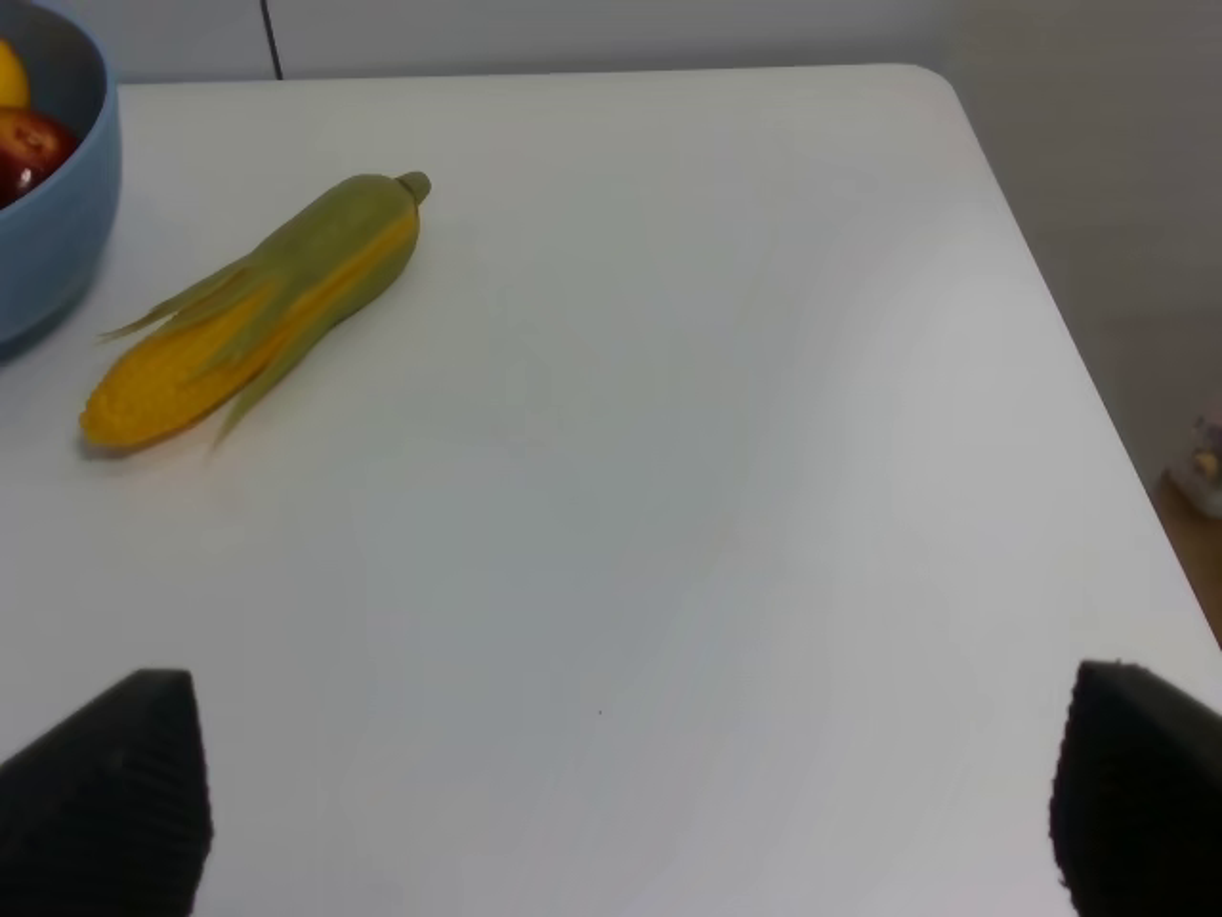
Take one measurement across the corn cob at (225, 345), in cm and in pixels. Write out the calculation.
Real span ~ 16.9 cm
Edge pixels: (86, 436), (418, 221)
Span in the image = sqrt((418 - 86)**2 + (436 - 221)**2) = 396 px
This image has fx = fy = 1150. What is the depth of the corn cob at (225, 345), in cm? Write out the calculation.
Depth = focal length * real span / span in the image = 1150 * 16.9 / 396 = 49.1 cm
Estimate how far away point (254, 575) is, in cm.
44.8
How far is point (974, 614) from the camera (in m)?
0.441
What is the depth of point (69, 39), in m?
0.498
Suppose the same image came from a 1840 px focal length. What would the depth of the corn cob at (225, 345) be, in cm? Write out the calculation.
Depth = focal length * real span / span in the image = 1840 * 16.9 / 396 = 78.5 cm
